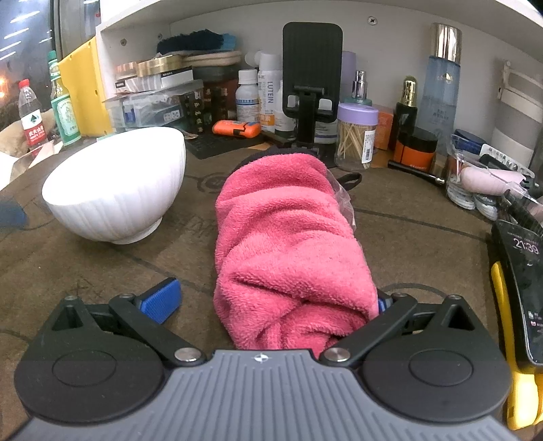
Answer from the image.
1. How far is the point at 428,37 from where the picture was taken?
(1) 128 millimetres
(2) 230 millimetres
2
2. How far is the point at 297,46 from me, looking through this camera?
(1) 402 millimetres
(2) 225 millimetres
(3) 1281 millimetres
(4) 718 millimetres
2
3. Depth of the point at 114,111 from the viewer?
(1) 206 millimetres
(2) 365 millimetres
2
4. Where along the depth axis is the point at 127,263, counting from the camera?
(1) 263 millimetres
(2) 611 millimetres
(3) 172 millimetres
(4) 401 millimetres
3
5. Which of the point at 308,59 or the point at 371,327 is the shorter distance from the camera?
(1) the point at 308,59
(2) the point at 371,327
2
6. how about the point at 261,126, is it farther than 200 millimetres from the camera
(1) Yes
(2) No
1
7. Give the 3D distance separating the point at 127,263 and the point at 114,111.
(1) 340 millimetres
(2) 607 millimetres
1
